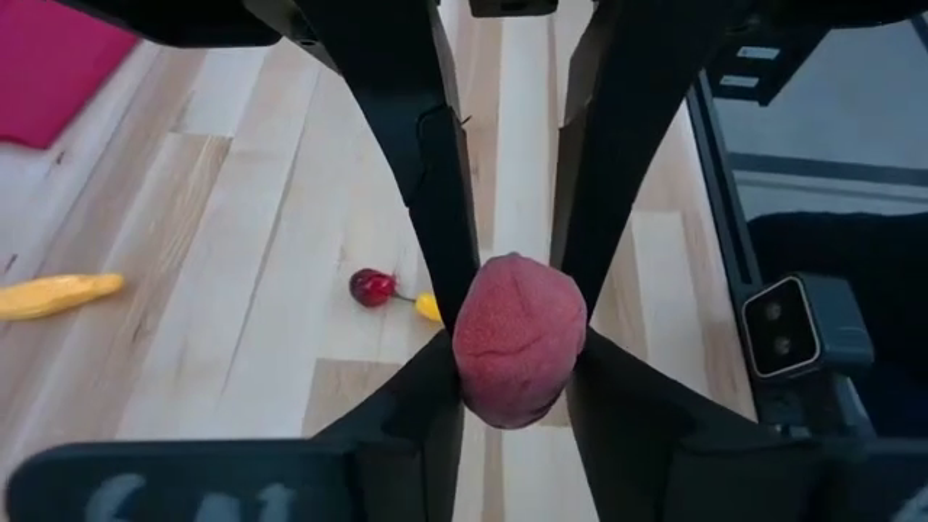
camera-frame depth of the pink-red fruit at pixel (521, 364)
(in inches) 3.4 in
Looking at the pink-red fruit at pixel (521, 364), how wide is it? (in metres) 0.024 m
